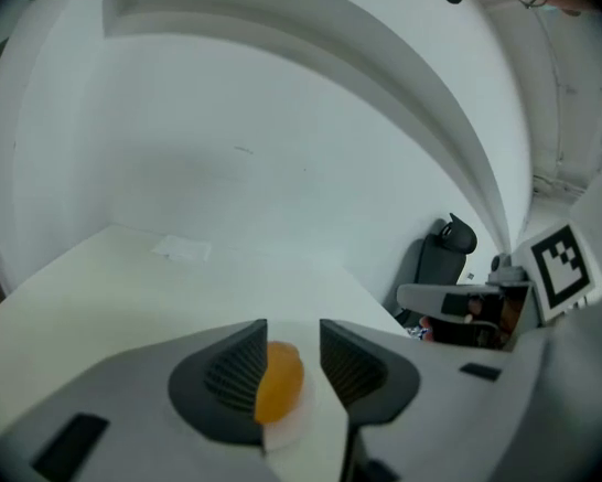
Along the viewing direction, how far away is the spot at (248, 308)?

28.6 cm

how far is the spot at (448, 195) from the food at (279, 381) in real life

102.1 cm

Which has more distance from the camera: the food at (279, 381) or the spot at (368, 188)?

the spot at (368, 188)

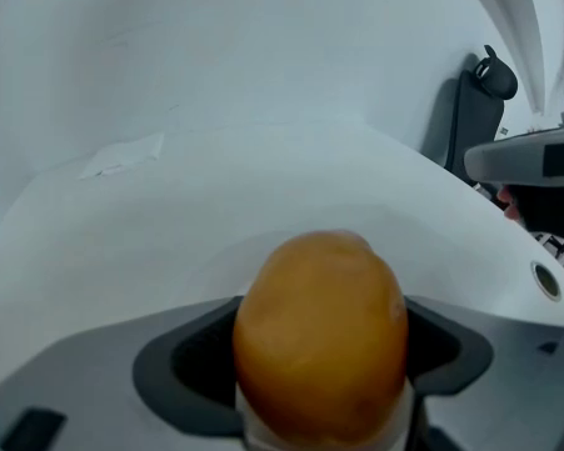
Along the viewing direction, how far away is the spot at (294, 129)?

33.9 cm

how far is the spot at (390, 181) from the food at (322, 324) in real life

23.5 cm

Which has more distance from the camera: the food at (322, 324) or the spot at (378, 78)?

the spot at (378, 78)

